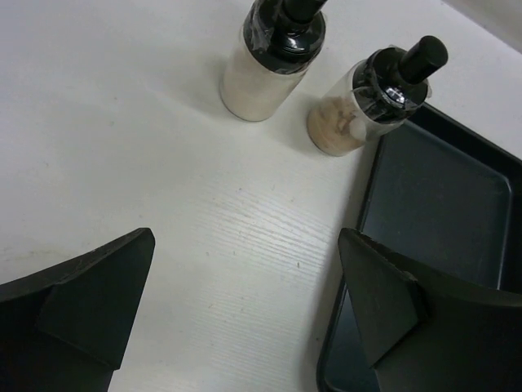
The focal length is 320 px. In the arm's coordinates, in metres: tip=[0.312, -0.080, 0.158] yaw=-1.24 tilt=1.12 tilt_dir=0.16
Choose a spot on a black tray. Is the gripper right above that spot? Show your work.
Black tray: at (443, 203)
Where the gripper would land: (196, 252)
Offset right in the image ≈ 0.293 m
Offset up in the image ≈ 0.061 m
Image right, in the arm's axes = (cos(yaw), sin(yaw)) = (cos(-1.24), sin(-1.24)) = (0.325, -0.946)
Image up, in the arm's axes = (-sin(yaw), cos(yaw)) = (0.946, 0.325)
Move = offset right · image right + offset up · image up = 0.293 · (0.325, -0.946) + 0.061 · (0.946, 0.325) = (0.153, -0.257) m
Target = tip + move = (0.312, -0.080) + (0.153, -0.257) = (0.465, -0.337) m
Length of the move = √(0.153² + (-0.257)²) = 0.299 m
Lined up (within 0.02 m)? 0.299 ≥ 0.02, so no
